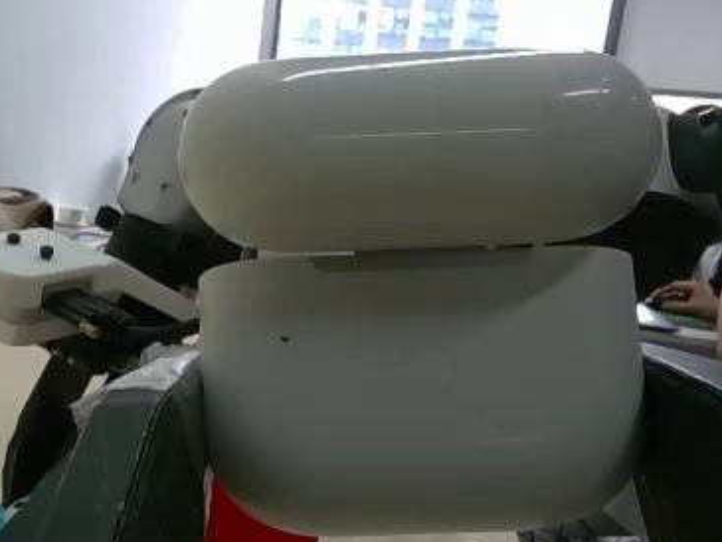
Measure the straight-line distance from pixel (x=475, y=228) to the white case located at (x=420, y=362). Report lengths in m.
0.016

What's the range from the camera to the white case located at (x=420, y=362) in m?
0.087

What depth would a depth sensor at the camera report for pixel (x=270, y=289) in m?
0.090

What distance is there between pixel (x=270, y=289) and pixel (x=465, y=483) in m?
0.031

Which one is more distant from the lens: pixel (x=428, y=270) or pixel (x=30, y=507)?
pixel (x=428, y=270)

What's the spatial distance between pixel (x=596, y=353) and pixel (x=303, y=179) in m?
0.038

